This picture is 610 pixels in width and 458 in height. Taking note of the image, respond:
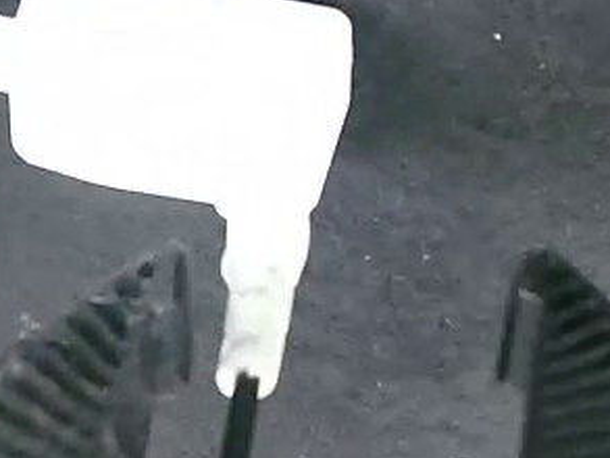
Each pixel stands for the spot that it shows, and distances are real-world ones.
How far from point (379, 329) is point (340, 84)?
0.072 metres

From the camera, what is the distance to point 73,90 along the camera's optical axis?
0.434 feet

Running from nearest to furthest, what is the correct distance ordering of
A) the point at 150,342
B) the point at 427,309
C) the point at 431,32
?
the point at 150,342 < the point at 431,32 < the point at 427,309

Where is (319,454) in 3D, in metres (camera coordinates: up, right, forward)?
(-0.051, 0.003, 0.222)

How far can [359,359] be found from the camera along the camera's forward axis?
0.198m

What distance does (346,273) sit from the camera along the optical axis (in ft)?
0.594

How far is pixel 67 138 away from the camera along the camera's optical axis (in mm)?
136

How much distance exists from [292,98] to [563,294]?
0.043 m

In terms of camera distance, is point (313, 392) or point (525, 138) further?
point (313, 392)

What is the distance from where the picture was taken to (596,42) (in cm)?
14.4

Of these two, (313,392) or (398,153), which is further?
(313,392)

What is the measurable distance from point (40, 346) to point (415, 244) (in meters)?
0.084

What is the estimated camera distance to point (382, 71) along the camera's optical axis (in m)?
0.149

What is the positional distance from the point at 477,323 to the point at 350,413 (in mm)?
39

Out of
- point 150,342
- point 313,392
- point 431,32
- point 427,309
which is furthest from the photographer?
point 313,392

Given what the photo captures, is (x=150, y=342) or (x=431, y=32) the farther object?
(x=431, y=32)

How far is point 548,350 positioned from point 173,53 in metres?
0.062

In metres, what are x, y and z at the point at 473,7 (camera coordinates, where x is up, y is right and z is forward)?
(0.033, 0.025, 0.140)

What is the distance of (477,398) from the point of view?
8.02 inches

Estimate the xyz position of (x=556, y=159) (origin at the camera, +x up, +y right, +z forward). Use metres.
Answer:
(0.012, 0.042, 0.159)

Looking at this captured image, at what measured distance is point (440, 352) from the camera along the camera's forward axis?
0.195 meters

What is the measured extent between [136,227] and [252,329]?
0.172ft

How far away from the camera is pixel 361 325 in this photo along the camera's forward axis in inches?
7.51
